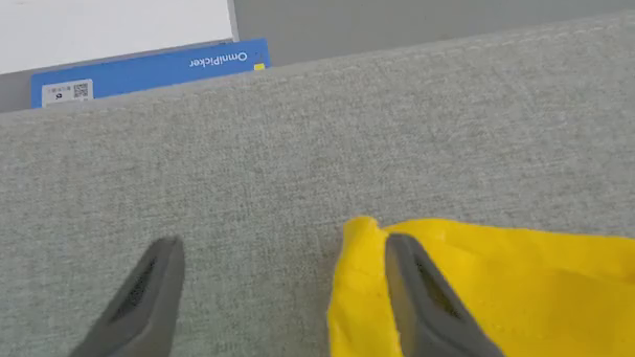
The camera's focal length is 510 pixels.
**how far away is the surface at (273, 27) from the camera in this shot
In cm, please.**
59.4 centimeters.

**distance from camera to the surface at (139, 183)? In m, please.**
0.149 meters.

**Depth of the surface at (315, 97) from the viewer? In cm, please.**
16.3 centimeters.

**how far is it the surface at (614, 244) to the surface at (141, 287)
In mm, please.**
113 millimeters.

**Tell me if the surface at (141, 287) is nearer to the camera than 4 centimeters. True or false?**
False.

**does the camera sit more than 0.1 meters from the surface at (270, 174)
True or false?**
True.

